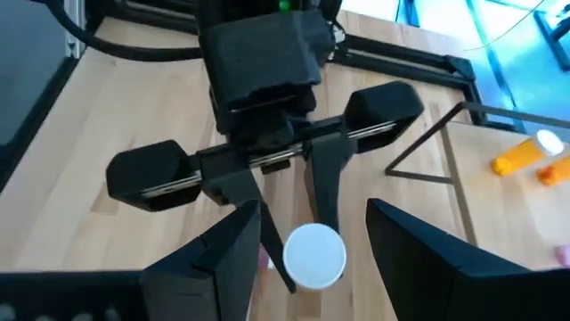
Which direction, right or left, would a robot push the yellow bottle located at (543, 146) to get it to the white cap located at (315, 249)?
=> left
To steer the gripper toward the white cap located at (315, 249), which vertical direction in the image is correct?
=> down
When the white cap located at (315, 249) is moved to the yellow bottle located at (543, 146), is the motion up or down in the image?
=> up
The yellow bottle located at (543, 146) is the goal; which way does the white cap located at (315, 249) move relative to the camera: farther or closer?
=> farther
